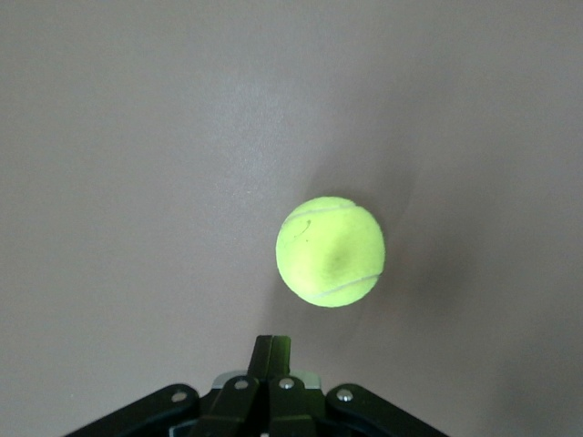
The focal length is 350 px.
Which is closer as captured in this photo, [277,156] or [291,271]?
[291,271]

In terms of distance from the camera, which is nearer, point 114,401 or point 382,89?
point 382,89

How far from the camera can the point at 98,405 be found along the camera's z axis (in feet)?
0.892

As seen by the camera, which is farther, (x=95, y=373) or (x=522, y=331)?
(x=95, y=373)

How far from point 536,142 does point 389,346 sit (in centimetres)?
16.9

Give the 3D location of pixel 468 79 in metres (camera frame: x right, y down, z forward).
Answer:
(0.113, -0.093, 0.227)

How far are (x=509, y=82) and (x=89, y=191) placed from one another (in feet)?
0.969

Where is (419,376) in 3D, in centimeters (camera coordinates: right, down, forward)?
(9.0, 11.1, 25.3)

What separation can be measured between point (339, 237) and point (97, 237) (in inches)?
6.99

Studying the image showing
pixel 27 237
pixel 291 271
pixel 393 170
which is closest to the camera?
pixel 291 271

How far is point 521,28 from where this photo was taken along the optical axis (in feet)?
0.727

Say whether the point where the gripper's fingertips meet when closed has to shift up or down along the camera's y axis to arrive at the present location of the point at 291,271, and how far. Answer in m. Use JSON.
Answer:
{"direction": "up", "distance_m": 0.033}

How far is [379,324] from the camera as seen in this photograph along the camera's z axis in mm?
250

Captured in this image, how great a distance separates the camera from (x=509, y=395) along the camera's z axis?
0.820ft

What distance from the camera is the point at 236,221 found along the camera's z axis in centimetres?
24.8

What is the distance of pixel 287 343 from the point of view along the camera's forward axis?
15.6 centimetres

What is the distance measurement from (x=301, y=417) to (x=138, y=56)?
9.64 inches

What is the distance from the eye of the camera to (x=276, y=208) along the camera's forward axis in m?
0.245

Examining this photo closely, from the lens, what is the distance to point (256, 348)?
0.487 feet

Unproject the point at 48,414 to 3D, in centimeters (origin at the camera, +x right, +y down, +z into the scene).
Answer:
(-19.3, 15.1, 27.5)

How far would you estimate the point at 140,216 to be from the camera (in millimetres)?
252

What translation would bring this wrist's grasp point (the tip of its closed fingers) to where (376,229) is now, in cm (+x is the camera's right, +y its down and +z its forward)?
(6.1, -5.8, 5.3)

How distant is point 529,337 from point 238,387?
22.5 centimetres

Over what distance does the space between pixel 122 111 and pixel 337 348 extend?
226 millimetres

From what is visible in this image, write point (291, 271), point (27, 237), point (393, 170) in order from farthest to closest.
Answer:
point (27, 237)
point (393, 170)
point (291, 271)

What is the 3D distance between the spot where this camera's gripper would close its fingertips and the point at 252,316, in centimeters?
9.3

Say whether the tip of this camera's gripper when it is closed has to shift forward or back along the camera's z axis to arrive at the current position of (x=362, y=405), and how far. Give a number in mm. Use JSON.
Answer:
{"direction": "back", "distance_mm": 60}
